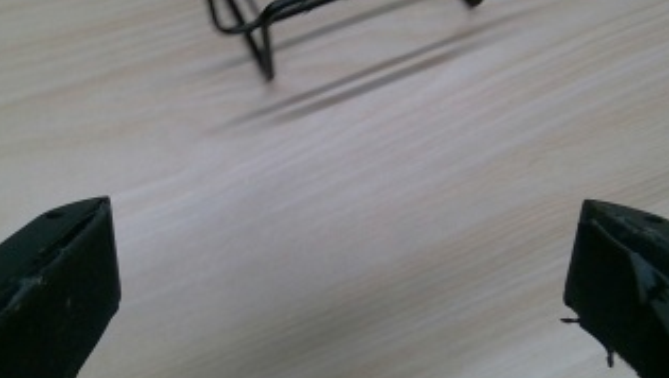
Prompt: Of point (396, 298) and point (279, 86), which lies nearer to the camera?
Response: point (396, 298)

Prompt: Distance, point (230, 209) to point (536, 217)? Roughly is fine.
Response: 12 cm

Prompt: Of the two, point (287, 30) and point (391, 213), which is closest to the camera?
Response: point (391, 213)

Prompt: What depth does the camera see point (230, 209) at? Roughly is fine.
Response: 18 cm

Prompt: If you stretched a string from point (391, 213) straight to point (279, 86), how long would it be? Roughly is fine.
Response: 8 cm

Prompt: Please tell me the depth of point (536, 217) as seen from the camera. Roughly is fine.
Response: 19 cm

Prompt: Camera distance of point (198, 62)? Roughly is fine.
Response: 21 cm

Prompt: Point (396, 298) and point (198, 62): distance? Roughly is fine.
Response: 13 cm

